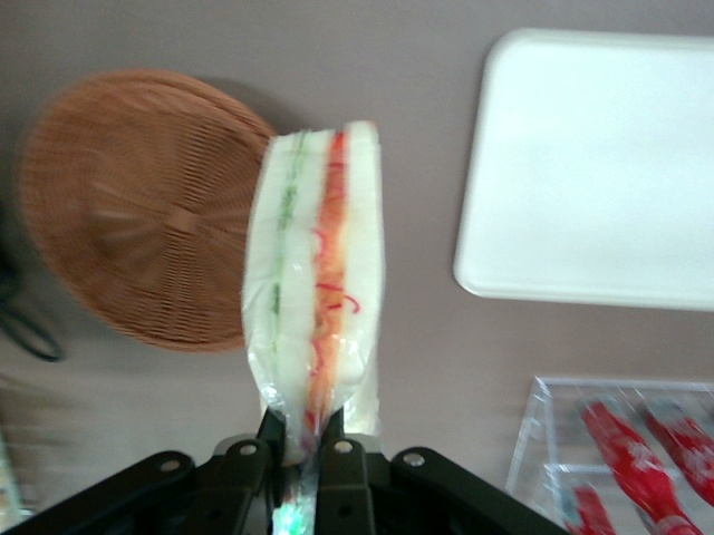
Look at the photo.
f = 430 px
Operator: From the camera, how far is the basket at x=134, y=201? [m] Reply in plain English.
Robot: It's about 0.456 m away.
Operator: Give the depth of the point at x=694, y=125 relative to the camera. [m] Reply in plain English.
Robot: 0.416 m or so.
Operator: distance camera the point at x=503, y=351
[m] Reply in plain English.
Robot: Looks like 0.545 m.
Operator: Please identify which of the point at x=457, y=91 and the point at x=442, y=261 is nearest the camera. Reply in plain English.
Robot: It looks like the point at x=457, y=91 is nearer.
